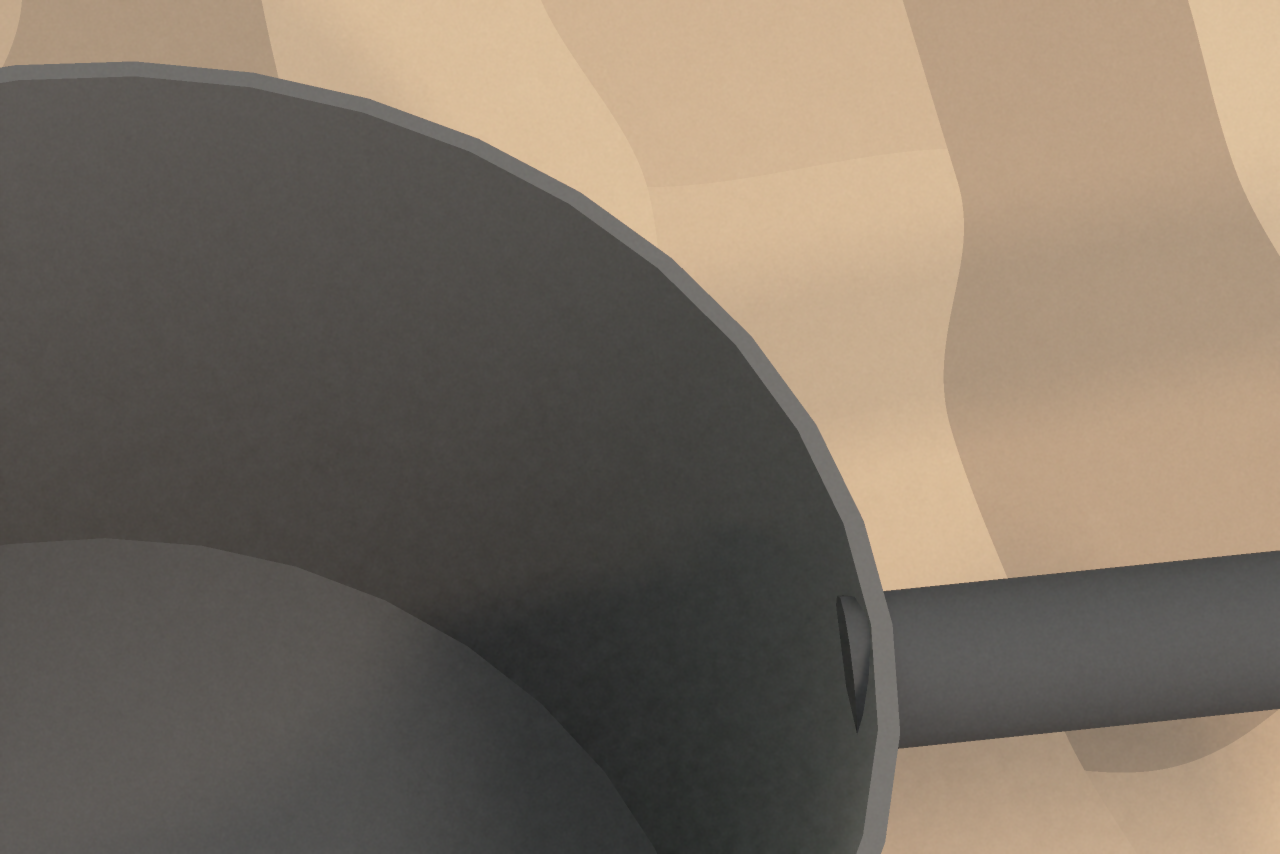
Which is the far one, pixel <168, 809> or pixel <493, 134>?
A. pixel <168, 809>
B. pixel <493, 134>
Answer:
B.
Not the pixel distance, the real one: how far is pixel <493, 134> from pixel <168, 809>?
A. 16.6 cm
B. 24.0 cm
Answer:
A.
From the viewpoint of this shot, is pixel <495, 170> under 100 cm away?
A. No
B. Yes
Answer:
B.
